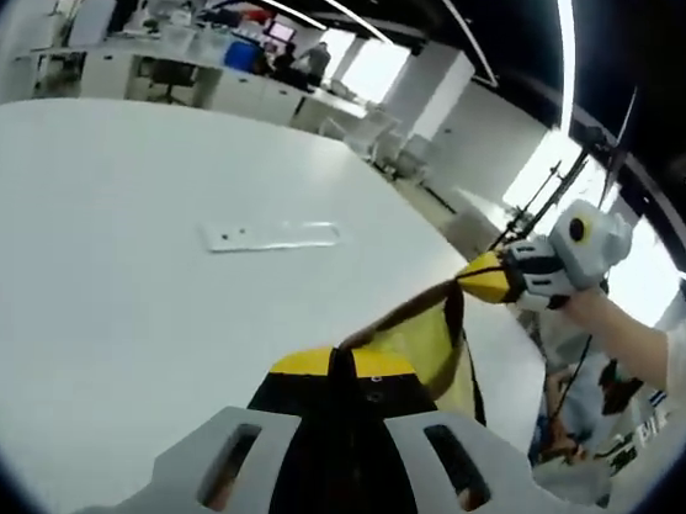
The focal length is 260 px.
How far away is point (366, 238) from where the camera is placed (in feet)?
1.832

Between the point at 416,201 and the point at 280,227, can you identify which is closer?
the point at 280,227

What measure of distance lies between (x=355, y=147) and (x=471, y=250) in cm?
143.6

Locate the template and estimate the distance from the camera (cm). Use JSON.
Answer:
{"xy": [271, 236], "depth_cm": 40.4}

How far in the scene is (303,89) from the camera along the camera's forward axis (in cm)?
218.8

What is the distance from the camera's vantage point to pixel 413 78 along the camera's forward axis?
3.539 metres

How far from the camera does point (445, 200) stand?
4744 mm

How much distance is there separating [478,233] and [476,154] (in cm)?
291.3

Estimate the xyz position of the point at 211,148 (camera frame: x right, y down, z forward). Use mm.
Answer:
(-301, -242, 503)

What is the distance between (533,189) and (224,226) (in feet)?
16.137

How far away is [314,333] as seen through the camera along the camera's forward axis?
12.38 inches

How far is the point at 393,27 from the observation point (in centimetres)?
384.2

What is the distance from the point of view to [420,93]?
138.55 inches

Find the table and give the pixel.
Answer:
(95, 255)

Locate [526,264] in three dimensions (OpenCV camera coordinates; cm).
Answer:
(18.6, 1.1, 21.7)

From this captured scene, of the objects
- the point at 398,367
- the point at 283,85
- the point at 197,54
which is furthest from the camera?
the point at 283,85

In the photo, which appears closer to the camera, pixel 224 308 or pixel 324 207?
pixel 224 308

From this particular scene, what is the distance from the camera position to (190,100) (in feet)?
7.161

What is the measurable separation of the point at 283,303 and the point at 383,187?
680 mm
